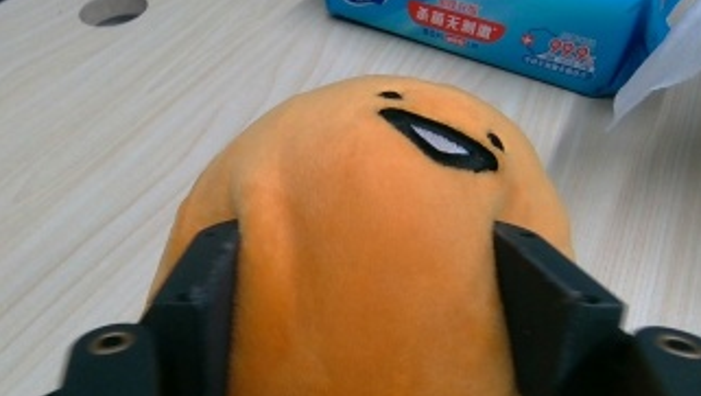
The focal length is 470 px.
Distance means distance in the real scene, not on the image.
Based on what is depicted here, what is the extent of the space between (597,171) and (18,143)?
31.1cm

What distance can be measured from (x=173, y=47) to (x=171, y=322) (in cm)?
28.9

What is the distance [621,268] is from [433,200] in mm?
162

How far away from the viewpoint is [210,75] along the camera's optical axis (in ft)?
0.960

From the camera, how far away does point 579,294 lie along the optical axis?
7.3cm

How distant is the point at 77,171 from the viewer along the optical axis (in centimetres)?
23.9

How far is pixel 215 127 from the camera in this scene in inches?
10.34

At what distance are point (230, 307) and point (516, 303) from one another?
0.169 ft

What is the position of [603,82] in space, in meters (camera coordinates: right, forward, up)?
(0.141, 0.277, 0.065)

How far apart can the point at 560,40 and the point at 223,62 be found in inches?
7.80

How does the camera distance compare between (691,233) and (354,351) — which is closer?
(354,351)

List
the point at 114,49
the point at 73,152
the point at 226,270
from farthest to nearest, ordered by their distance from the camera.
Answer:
1. the point at 114,49
2. the point at 73,152
3. the point at 226,270

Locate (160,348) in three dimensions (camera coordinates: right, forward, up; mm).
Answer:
(-28, 67, -22)

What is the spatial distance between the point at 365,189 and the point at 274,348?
33 millimetres

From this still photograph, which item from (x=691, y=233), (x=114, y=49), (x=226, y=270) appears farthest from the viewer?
(x=114, y=49)

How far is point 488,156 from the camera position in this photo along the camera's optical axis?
11.3 centimetres

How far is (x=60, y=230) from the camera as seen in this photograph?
21.5 centimetres

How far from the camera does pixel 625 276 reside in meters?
0.210

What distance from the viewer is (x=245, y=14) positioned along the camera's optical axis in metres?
0.339

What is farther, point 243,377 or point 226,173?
point 226,173

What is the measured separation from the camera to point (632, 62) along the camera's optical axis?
272 mm

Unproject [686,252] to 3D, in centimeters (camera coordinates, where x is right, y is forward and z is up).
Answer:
(15.0, 21.9, -2.5)

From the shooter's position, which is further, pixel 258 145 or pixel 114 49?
pixel 114 49
